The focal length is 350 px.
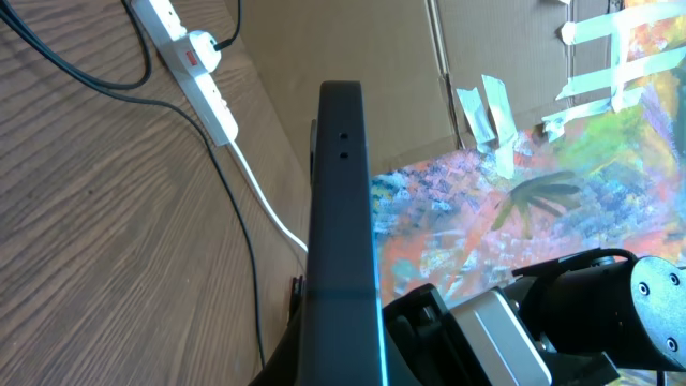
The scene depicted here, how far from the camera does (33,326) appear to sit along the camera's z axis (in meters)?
0.208

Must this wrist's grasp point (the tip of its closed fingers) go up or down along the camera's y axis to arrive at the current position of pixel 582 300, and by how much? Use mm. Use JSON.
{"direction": "down", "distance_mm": 26}

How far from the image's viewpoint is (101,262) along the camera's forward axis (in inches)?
10.47

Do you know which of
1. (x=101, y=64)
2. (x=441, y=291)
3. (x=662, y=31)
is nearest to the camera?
(x=101, y=64)

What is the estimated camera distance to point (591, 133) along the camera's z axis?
39.21 inches

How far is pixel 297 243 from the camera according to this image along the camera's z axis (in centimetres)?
71.7

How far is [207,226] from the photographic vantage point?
0.425 m

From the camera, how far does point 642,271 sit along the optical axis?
178 mm

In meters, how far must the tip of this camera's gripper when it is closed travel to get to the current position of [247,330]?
0.391

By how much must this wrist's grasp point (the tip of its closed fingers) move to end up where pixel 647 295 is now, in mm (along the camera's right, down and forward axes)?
(153, 17, 77)

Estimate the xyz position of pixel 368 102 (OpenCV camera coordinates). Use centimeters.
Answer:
(6.3, -24.0, 91.8)

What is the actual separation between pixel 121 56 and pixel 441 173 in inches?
34.02

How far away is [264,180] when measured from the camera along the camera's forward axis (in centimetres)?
66.1

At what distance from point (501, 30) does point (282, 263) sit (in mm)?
751

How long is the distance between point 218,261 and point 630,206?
4.242 ft

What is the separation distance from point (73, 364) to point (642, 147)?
53.33 inches

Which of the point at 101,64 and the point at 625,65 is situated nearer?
the point at 101,64

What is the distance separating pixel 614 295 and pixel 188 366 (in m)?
0.336

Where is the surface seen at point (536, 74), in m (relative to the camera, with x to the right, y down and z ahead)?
(0.502, -0.311, 0.902)

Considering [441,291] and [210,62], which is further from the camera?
[441,291]

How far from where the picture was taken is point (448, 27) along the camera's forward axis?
32.80 inches

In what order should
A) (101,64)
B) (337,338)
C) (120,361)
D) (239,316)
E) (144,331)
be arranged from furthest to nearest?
(239,316) > (101,64) > (144,331) > (120,361) > (337,338)

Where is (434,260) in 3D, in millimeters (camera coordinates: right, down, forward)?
(316, 232, 1215)

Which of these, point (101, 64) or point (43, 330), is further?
point (101, 64)

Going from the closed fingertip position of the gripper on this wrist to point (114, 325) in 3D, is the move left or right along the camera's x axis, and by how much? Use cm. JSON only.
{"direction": "left", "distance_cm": 17.2}

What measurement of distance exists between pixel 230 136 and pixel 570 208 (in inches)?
43.18

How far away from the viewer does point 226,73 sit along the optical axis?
2.126 ft
